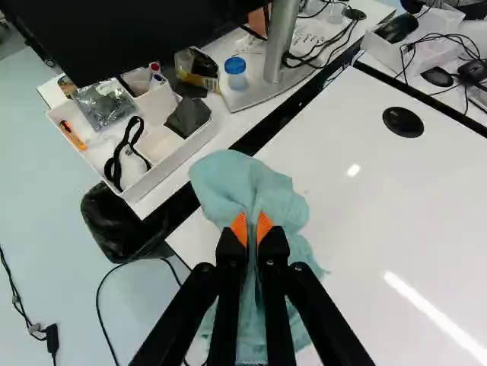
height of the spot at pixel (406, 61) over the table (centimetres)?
about 4.0 centimeters

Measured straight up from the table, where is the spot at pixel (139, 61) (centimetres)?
about 9.1 centimeters

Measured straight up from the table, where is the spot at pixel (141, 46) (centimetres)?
about 11.3 centimeters

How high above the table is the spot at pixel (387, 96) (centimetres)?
about 0.0 centimeters

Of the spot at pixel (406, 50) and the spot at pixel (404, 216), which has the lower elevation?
the spot at pixel (404, 216)

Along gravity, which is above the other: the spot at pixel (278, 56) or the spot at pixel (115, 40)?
the spot at pixel (115, 40)

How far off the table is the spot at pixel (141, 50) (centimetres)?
about 10.7 centimeters

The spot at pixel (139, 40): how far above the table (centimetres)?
about 12.1 centimeters

